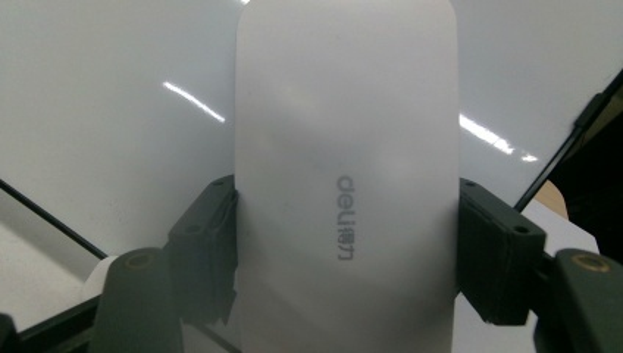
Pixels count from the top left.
The white eraser at (346,183) further away than the spot at (44,150)?
Answer: No.
Is the spot at (369,53) nearer than 4 centimeters to the camera or not?
Answer: No.
Please report the distance between the lens and the spot at (47,189). Roughly is fine. Tell me briefly.
Answer: Looks like 13 centimeters.
Estimate the distance that separates the spot at (369,53) and the white eraser at (346,183). Roughly is fine. Tell me briefly.
Answer: Just about 4 centimeters.
What's the z-distance of the spot at (479,291) from the camera? Roughly is fine. Tell me briefly.
Answer: Depth: 8 centimeters.
dist the spot at (479,291) to the spot at (47,189)? Roughly is fine. Tell me briefly.
Answer: I'd say 16 centimeters.
What distance is there between the spot at (187,187) and the spot at (44,150)? Roughly is fine. Tell me briefly.
Answer: Looks like 6 centimeters.
